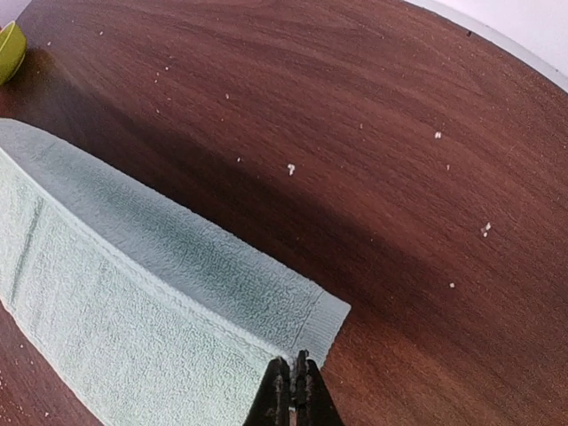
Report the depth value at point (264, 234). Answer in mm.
~159 mm
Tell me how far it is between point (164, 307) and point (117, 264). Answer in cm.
~5 cm
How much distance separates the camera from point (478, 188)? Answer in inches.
~6 in
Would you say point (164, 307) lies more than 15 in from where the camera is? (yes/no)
No
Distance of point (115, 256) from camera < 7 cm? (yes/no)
No
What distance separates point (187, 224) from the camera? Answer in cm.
~15 cm
